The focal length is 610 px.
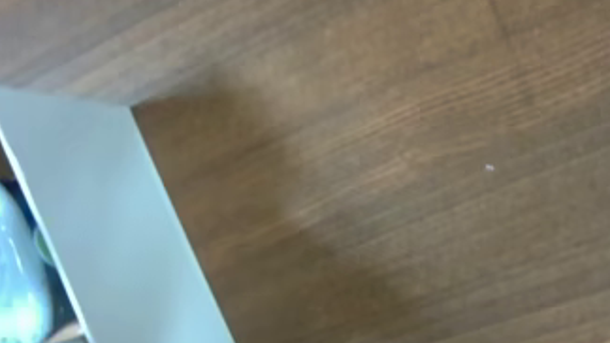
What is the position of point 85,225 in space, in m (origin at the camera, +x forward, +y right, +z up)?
(0.305, -0.099, -0.025)

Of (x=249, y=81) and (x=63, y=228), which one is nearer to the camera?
(x=63, y=228)

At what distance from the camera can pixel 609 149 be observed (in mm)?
294

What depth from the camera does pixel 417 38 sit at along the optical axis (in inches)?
12.93

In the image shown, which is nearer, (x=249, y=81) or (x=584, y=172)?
(x=584, y=172)

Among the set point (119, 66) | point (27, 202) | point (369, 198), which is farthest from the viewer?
point (119, 66)

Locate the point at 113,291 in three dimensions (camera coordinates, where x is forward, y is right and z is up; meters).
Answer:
(0.300, -0.085, -0.055)

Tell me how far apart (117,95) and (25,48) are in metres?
0.072

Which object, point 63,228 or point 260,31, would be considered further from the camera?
point 260,31

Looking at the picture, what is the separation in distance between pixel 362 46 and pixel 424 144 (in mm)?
65

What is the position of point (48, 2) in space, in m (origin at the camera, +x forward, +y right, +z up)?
(0.409, -0.156, 0.105)

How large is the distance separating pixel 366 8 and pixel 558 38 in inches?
4.19

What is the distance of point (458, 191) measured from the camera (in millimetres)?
321

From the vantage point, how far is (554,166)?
303 mm

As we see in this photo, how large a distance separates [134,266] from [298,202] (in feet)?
0.296

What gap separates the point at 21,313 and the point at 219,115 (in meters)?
0.143

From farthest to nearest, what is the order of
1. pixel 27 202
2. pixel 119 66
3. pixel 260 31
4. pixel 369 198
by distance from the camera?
pixel 119 66 → pixel 260 31 → pixel 369 198 → pixel 27 202

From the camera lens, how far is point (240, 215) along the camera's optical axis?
14.36 inches

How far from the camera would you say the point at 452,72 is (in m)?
0.322

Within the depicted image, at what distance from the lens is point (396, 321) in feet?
1.093

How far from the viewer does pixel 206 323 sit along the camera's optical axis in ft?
1.156

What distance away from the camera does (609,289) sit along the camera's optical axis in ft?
0.964

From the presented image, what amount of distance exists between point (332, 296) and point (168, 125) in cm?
14.0
